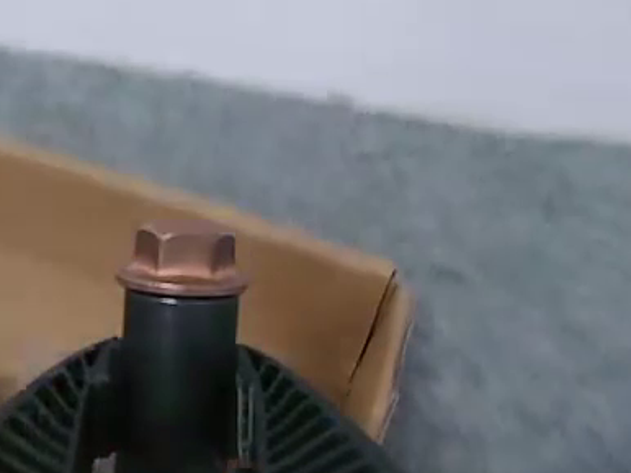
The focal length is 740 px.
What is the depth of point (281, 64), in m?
0.343
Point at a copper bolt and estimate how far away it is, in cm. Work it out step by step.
Location: (182, 256)
Endpoints: (133, 257), (234, 257)
Size in pixels = 234 - 133 = 101 px
True size ≈ 1.6 cm
Distance from the camera = focal length · true size / size in pixels = 740 · 1.6 / 101 = 11.7 cm
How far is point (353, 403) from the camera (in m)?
0.196
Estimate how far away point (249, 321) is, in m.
0.218
